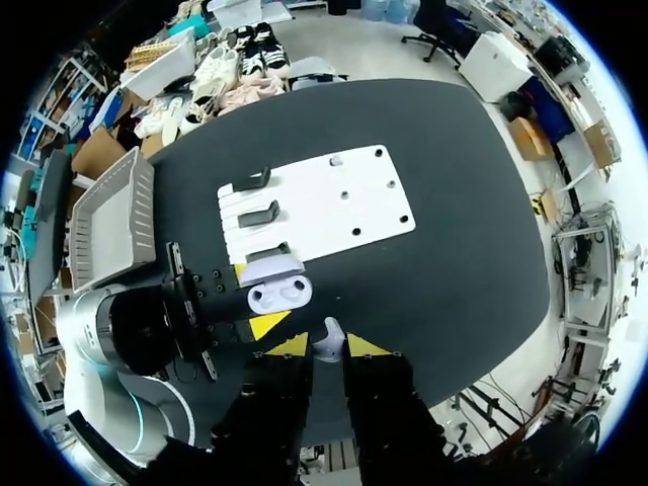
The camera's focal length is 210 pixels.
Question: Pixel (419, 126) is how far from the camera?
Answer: Depth: 347 millimeters.

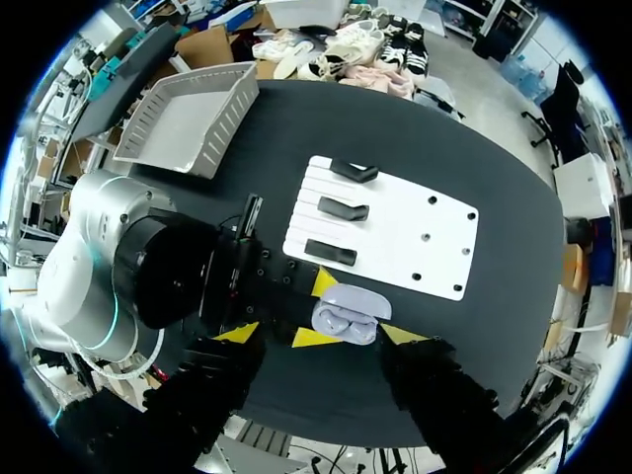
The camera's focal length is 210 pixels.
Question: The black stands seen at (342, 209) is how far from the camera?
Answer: Depth: 276 millimeters.

